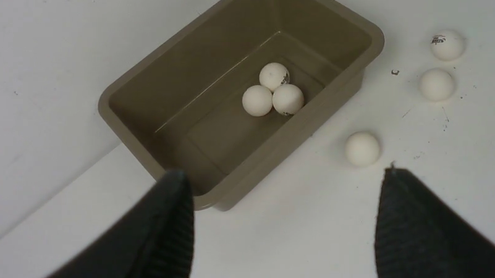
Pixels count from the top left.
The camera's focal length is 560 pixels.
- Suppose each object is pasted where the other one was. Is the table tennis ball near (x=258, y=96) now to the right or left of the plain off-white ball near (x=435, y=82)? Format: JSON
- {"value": "right"}
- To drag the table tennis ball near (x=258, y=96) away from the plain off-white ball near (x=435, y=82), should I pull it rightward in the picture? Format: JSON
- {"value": "no"}
